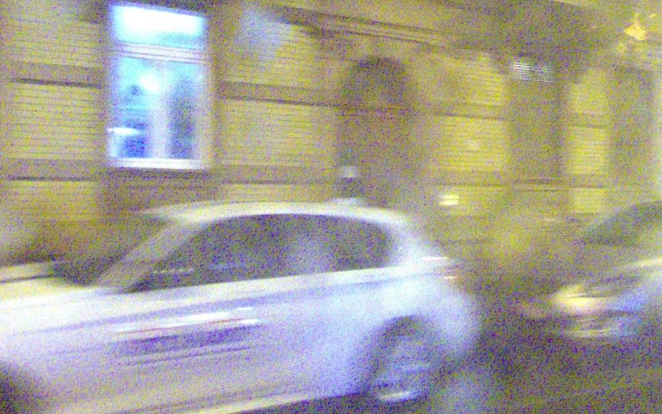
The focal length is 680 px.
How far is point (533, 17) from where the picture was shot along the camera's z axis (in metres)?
10.4

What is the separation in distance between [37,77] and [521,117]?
767 cm

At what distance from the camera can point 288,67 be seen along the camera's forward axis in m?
9.35

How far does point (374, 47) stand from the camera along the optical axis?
32.8ft

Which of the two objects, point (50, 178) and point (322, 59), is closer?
point (50, 178)

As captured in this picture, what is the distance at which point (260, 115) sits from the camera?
919cm

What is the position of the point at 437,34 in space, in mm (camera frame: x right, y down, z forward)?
(1680, -2610, 10455)

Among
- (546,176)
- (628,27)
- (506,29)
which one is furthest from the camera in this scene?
(628,27)

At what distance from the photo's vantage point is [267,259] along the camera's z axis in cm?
444

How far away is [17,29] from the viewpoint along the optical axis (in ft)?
25.5

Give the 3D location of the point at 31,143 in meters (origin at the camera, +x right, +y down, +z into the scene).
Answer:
(-3.42, -0.70, 7.90)

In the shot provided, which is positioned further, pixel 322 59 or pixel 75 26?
pixel 322 59

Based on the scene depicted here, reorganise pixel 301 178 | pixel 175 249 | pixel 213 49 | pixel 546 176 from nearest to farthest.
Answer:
1. pixel 175 249
2. pixel 213 49
3. pixel 301 178
4. pixel 546 176

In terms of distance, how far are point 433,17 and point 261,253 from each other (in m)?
7.12

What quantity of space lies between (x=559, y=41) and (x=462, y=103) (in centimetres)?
258

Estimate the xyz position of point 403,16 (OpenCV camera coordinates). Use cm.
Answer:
(112, -281, 1018)

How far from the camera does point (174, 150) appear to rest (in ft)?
29.3

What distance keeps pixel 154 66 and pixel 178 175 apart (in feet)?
4.49

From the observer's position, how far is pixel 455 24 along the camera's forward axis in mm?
10684

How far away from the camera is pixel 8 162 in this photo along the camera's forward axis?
7742 millimetres

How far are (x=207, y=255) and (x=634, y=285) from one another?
3.84m

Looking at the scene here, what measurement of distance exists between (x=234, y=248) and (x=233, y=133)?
13.3 feet
